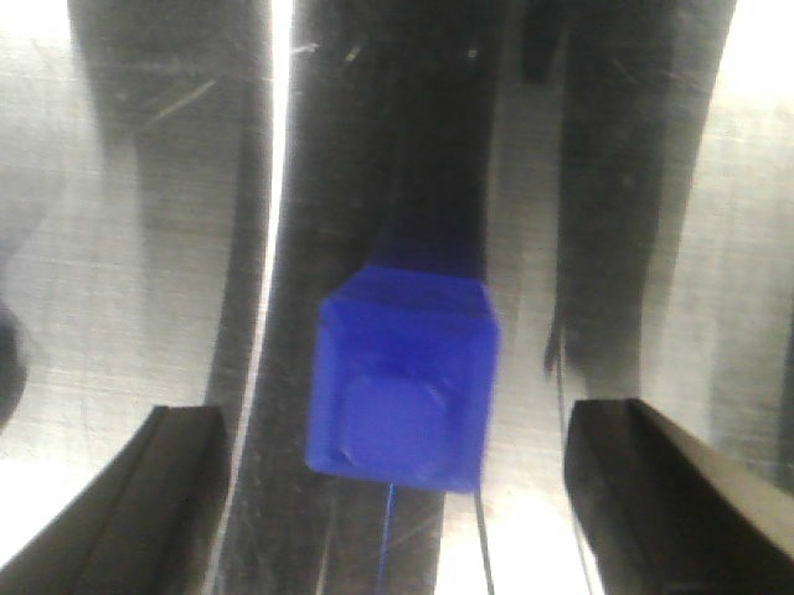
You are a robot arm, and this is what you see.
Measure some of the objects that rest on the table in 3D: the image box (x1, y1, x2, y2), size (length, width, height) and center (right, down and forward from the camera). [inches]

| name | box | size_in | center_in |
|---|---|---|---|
| blue cube | [306, 267, 499, 492] | [1.7, 1.6, 3.3] | [0.2, 0.7, 7.1] |

